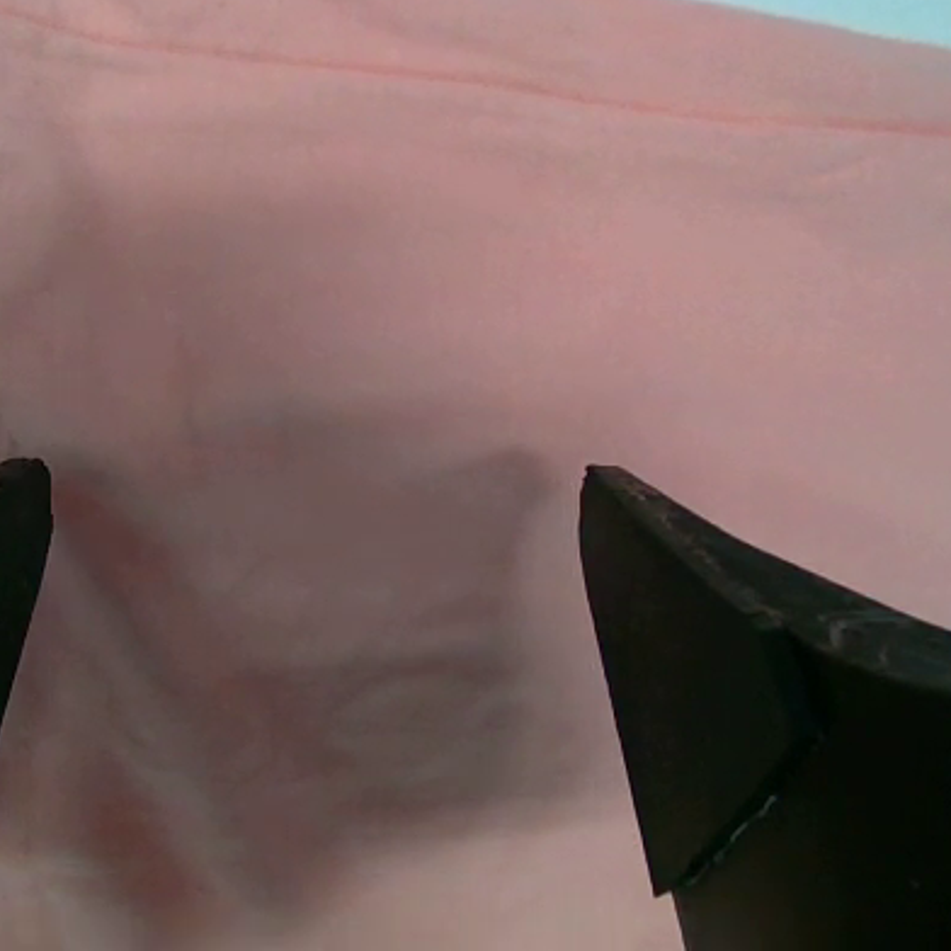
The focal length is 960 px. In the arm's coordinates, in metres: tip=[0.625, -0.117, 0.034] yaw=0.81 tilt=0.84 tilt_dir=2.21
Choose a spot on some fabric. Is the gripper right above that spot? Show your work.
Fabric: at (321, 248)
Where the gripper would land: (297, 472)
Gap right in the image ≈ 0.004 m
Gap up in the image ≈ 0.038 m
Image right, in the arm's axes = (cos(yaw), sin(yaw)) = (cos(0.81), sin(0.81)) = (0.689, 0.724)
Image up, in the arm's axes = (-sin(yaw), cos(yaw)) = (-0.724, 0.689)
Move = gap right × image right + gap up × image up = 0.004 × (0.689, 0.724) + 0.038 × (-0.724, 0.689) = (-0.025, 0.029) m
New position = tip + move = (0.625, -0.117) + (-0.025, 0.029) = (0.600, -0.088) m
Length of the move = √((-0.025)² + 0.029²) = 0.038 m
Lined up (within 0.02 m)? 0.038 ≥ 0.02, so no
